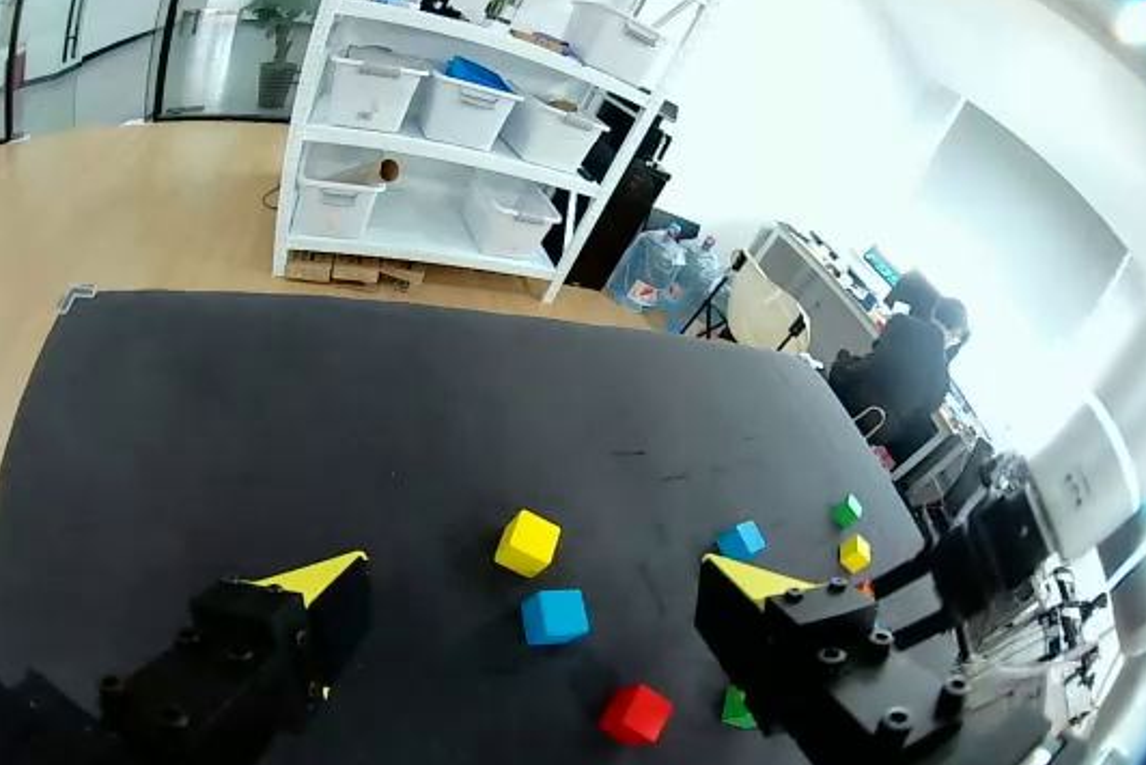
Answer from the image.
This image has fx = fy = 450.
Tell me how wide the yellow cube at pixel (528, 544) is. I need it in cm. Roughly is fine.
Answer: 4 cm
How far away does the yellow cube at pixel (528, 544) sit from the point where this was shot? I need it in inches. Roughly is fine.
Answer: 11 in
